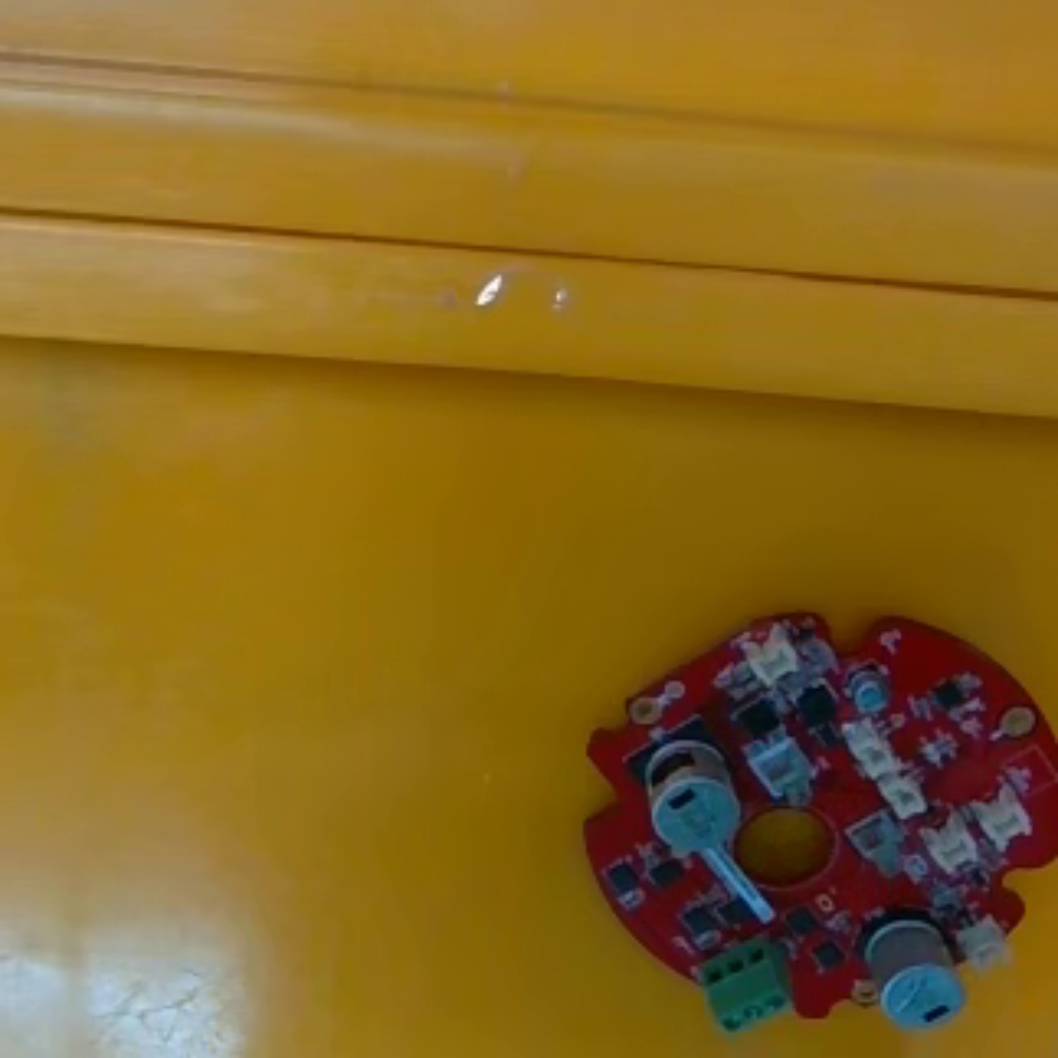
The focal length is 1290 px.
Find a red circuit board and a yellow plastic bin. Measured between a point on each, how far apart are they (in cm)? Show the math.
Red circuit board: at (990, 781), depth ≈ 24.6 cm
Yellow plastic bin: at (171, 322), depth ≈ 17.2 cm
Offset in the image plane ≈ 16.2 cm
Depth offset = 24.6 - 17.2 = 7.4 cm
Distance = √(offset in the image plane² + depth offset²) = √(16.2² + 7.4²) = 17.8 cm
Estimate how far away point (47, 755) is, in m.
0.256
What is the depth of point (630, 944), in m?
0.274
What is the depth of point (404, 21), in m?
0.213
